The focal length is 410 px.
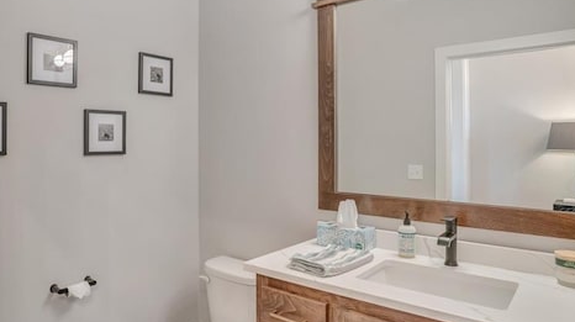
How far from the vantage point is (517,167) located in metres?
1.53

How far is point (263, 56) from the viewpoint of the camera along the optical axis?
216cm

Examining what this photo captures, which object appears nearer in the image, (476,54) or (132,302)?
(476,54)

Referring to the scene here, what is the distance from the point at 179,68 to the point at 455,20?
143cm

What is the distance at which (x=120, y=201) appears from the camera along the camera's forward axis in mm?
2033

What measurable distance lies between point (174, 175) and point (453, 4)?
1575 mm

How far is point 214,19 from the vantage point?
238 cm

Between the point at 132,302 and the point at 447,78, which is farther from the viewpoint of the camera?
the point at 132,302

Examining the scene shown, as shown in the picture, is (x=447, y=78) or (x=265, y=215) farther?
(x=265, y=215)

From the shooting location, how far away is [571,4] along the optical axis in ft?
4.80

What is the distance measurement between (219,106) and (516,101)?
1441 mm

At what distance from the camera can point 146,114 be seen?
7.11 feet

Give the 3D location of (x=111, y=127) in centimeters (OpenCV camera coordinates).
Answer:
(-88, -17, 199)

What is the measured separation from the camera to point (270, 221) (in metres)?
2.13

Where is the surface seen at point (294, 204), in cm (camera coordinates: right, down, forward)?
(3, 22, 205)

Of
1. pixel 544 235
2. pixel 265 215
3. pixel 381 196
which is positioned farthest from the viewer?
pixel 265 215

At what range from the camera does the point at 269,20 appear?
2133 millimetres

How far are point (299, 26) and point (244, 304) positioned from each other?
1363 mm

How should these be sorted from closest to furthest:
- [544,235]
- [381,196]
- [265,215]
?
1. [544,235]
2. [381,196]
3. [265,215]

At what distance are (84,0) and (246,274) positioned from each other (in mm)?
1507

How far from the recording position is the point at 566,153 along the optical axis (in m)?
1.45

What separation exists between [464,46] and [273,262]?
108cm

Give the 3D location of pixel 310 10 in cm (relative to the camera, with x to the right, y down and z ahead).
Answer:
(10, -70, 200)
